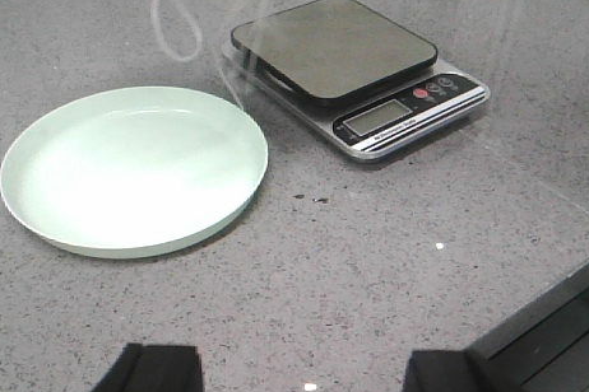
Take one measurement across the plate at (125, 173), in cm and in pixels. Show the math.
True span ≈ 17.9 cm
Edges: (0, 172), (264, 172)
Span in pixels = 264 - 0 = 264 px
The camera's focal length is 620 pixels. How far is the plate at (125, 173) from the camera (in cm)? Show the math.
Distance from the camera = focal length * true span / span in pixels = 620 * 17.9 / 264 = 42.0 cm
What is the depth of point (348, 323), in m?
0.37
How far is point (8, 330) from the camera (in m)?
0.36
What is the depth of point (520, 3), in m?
0.68
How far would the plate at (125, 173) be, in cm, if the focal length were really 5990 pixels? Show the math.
Distance from the camera = focal length * true span / span in pixels = 5990 * 17.9 / 264 = 406.1 cm
